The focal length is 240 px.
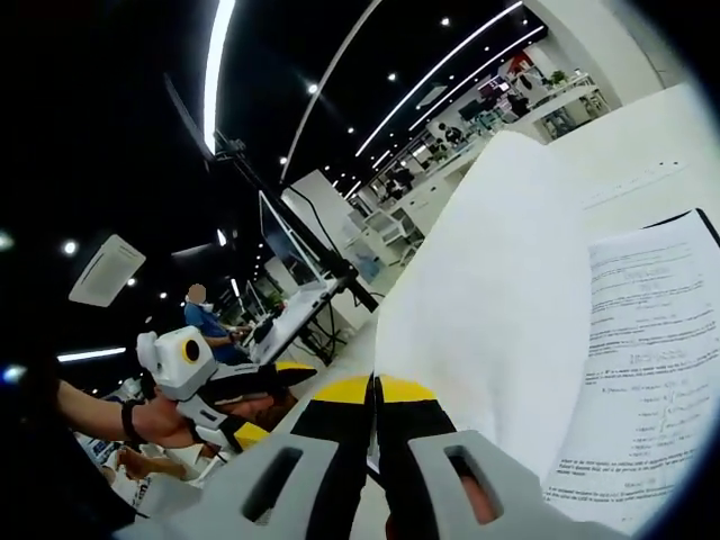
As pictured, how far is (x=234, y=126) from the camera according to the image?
2331 millimetres

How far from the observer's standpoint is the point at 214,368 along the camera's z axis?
0.730 ft

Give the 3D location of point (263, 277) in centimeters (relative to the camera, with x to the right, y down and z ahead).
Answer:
(-253.5, 4.0, 537.3)

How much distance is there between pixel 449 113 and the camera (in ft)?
15.698

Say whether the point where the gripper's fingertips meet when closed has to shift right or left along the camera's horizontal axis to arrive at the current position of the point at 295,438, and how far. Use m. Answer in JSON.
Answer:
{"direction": "left", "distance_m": 0.025}

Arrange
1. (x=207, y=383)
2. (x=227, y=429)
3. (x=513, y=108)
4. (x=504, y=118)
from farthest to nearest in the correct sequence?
(x=513, y=108) > (x=504, y=118) > (x=207, y=383) > (x=227, y=429)

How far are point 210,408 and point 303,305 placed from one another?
37.7 cm

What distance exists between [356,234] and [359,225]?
0.576m

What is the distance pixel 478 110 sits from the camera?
3910 mm

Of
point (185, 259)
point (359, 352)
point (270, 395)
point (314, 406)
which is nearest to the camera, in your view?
point (314, 406)

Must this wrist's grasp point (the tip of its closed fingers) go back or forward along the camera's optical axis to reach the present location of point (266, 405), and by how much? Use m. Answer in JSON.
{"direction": "forward", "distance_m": 0.117}

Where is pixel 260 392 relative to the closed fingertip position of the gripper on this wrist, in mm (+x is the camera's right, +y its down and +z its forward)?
(-133, 77, 113)

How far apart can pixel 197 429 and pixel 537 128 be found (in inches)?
98.06

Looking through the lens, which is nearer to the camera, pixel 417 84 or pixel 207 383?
pixel 207 383

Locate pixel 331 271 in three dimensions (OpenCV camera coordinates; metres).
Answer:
(-0.100, -0.011, 0.632)

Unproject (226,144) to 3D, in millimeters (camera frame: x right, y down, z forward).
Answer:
(-425, -393, 541)

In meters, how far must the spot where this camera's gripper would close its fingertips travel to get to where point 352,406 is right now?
0.049

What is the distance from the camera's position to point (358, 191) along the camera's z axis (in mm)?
5359

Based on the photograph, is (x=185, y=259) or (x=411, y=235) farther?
(x=411, y=235)

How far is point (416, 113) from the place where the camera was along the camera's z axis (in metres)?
4.814

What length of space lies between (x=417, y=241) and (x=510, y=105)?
3.283 m

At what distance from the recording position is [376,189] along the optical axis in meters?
5.338

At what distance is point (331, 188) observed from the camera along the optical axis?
4.734 m

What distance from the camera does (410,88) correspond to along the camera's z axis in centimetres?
384.5

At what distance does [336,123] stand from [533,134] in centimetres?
361.8

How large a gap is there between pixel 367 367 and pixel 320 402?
1.062 feet

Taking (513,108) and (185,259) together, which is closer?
(185,259)
